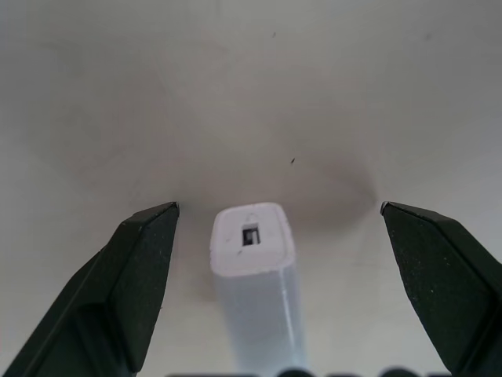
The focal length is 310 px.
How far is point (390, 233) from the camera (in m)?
0.098
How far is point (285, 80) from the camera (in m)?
0.094
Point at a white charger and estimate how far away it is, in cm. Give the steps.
Location: (253, 255)
Edges: (219, 296), (297, 285)
Span in pixels = sqrt((297 - 219)^2 + (296 - 285)^2) = 79 px
Physical span ≈ 2.1 cm
Distance from the camera = focal length * physical span / span in pixels = 310 * 2.1 / 79 = 8.2 cm
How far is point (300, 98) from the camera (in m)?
0.097
